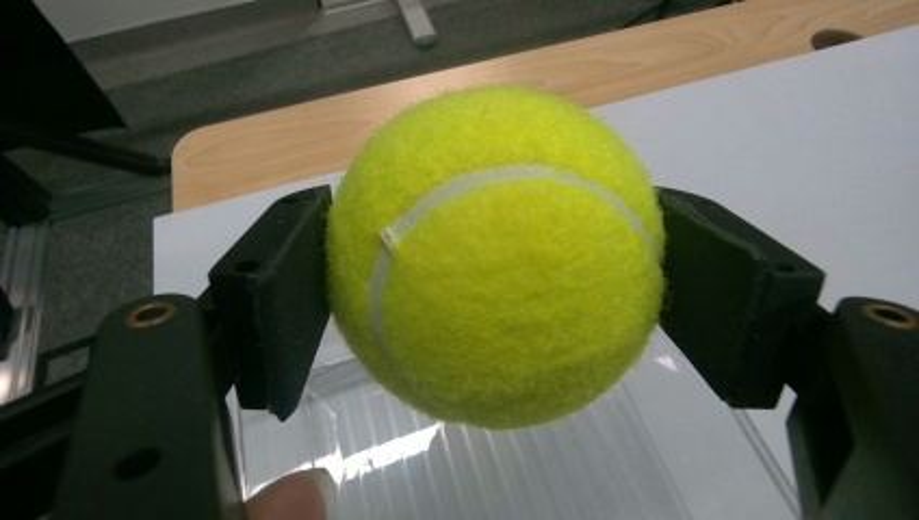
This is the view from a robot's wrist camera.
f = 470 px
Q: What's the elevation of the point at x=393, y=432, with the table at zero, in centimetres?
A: 0.0 centimeters
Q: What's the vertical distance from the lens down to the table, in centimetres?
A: 23.0 centimeters
